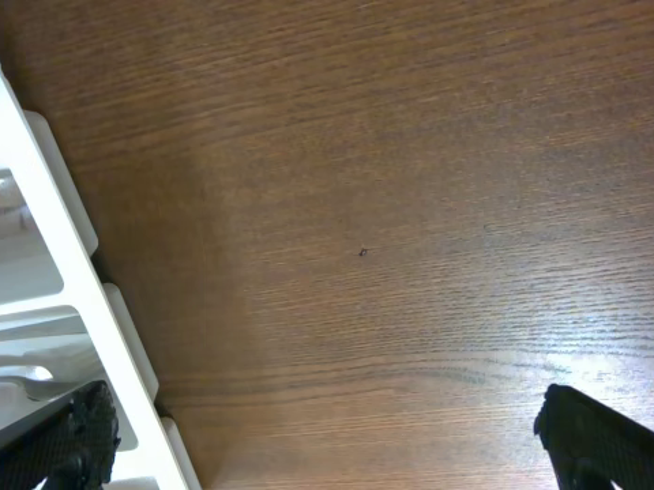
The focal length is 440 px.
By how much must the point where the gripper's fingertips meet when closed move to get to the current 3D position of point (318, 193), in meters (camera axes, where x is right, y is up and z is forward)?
(-0.005, 0.063, 0.148)

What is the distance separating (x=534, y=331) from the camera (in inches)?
10.14

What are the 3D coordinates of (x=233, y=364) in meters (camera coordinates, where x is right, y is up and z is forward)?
(-0.061, -0.078, 0.288)

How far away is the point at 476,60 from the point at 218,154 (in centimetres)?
14.0

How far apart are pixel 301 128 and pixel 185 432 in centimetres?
22.8

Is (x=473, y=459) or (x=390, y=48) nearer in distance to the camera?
(x=390, y=48)

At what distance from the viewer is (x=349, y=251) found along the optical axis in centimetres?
25.2

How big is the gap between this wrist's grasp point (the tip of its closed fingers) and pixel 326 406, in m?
0.210

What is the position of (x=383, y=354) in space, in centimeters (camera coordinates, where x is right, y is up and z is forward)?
(3.5, -6.8, 27.4)

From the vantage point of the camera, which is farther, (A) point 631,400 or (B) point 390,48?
(A) point 631,400

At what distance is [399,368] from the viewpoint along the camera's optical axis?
27.6cm

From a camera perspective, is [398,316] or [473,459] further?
[473,459]

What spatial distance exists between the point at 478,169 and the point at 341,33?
0.319 feet

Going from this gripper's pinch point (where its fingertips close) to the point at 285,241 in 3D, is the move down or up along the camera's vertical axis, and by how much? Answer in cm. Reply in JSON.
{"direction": "up", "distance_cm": 3.6}

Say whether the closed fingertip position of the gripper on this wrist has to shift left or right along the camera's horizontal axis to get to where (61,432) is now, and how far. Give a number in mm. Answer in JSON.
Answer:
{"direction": "left", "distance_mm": 45}

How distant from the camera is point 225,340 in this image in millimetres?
283

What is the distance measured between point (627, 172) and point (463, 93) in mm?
93

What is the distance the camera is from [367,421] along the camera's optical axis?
0.293 m

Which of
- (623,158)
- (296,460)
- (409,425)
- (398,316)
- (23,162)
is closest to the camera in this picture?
(23,162)

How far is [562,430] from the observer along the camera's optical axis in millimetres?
87

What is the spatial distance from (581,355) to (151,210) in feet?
0.874

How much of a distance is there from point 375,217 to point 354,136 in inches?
1.77

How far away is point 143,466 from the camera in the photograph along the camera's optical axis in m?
0.257

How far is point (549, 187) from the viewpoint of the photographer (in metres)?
0.228

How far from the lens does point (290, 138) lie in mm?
234

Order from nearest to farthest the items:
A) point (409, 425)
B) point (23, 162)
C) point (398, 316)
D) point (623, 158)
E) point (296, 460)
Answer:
point (23, 162) < point (623, 158) < point (398, 316) < point (409, 425) < point (296, 460)

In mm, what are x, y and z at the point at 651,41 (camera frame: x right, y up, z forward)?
(150, 94, 201)
